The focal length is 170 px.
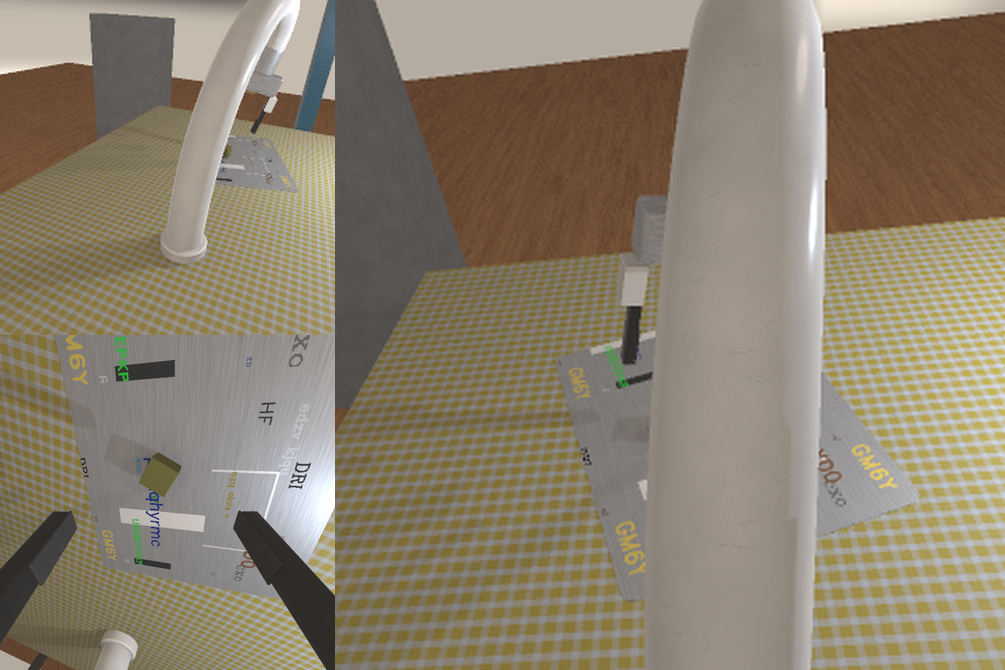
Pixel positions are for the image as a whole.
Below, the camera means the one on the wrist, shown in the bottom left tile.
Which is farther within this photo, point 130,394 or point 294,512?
point 294,512

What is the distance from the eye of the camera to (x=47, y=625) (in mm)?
452

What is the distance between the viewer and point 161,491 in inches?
7.18

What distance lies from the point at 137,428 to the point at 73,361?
0.309 feet

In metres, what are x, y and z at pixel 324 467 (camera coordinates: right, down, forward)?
(0.154, -0.036, 0.179)

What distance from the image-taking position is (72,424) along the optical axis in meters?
0.199

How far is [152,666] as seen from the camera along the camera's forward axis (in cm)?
43.3

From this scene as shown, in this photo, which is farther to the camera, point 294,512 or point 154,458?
point 294,512

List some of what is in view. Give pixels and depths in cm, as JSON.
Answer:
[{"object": "block", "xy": [160, 474], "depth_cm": 17.4}]

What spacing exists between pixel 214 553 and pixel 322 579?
138mm

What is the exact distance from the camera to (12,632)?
528 mm

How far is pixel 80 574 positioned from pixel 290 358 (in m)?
0.422

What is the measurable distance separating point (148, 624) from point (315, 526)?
1.142 feet

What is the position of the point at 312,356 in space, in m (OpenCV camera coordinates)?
(0.117, -0.120, 0.145)

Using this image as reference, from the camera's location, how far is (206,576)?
267 mm

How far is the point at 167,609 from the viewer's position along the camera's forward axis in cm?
32.1

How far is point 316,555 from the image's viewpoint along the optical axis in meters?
0.222
